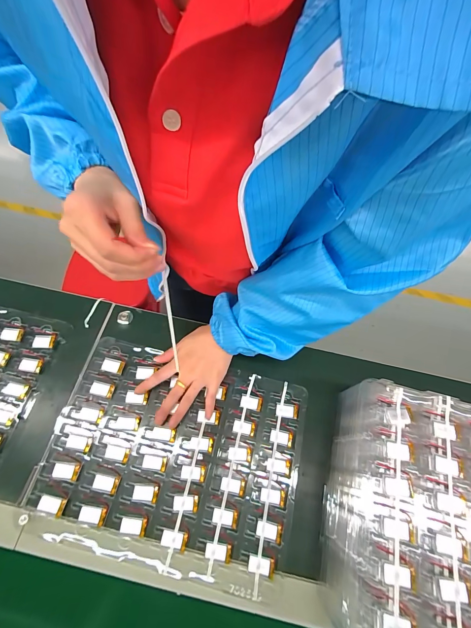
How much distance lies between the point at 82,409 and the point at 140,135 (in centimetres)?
36.9

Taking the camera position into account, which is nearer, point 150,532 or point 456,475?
point 456,475

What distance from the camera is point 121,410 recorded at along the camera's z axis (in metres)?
0.418

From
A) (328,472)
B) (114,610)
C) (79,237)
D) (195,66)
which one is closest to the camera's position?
(195,66)

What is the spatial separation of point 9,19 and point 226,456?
465 mm

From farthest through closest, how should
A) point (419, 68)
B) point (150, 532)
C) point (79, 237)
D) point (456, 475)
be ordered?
point (150, 532) > point (456, 475) > point (79, 237) > point (419, 68)

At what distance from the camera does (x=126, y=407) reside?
419 mm

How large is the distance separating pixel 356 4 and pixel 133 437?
449 mm

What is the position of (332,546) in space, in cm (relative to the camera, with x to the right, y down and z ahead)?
(11.3, 27.1, 33.8)

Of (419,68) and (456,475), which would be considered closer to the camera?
(419,68)

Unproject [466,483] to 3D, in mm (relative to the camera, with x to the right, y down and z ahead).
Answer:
(246, 181, 309)

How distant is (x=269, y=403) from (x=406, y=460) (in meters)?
0.180

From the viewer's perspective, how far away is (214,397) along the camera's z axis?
1.390ft

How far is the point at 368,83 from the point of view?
0.118 metres

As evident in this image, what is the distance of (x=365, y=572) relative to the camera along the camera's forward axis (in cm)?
28.1

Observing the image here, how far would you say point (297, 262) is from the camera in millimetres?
283

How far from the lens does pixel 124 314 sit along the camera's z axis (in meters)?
0.487

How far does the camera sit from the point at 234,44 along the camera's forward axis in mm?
147

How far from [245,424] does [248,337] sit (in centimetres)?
13.4

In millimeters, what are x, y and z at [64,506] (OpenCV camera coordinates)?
(-215, 243, 365)

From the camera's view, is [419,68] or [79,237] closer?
[419,68]

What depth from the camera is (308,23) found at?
0.118m

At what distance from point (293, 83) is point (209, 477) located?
0.416m
